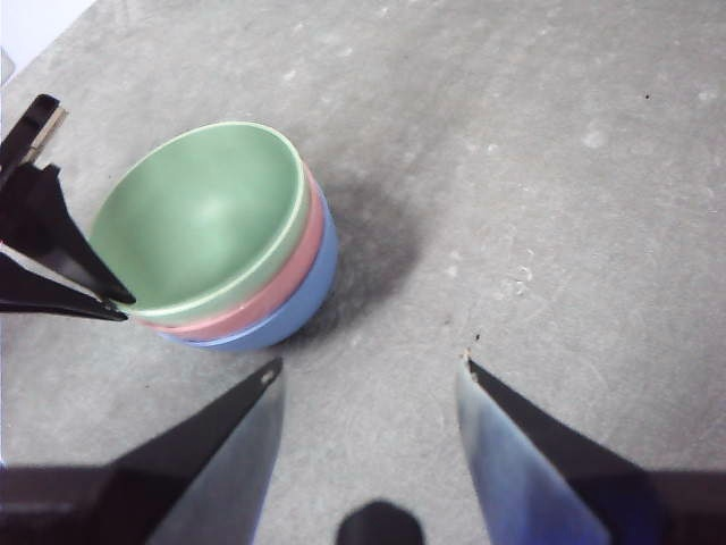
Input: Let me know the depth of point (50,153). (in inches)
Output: The camera sees point (50,153) at a depth of 23.2 in.
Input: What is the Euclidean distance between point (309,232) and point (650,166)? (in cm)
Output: A string stretched from point (309,232) to point (650,166) would measure 25.0 cm.
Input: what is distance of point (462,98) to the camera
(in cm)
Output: In this image, the depth of point (462,98) is roughly 45.5 cm.
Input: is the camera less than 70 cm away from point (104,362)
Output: Yes
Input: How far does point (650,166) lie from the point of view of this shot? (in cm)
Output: In camera coordinates, point (650,166) has a depth of 36.8 cm.
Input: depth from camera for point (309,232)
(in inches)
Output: The estimated depth of point (309,232) from the camera is 12.0 in.
